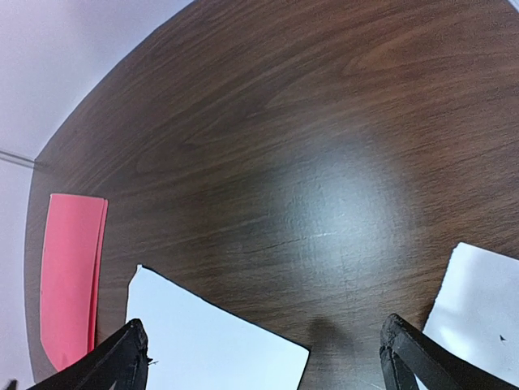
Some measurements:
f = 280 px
TCP correction for the large sheet @ <211, 349> (cm):
4.4 left, 12.3 down
lateral move to align with the small sheet @ <480, 302> (cm):
13.2 right
left/right shift for the folder @ <69, 276> (cm):
31.5 left
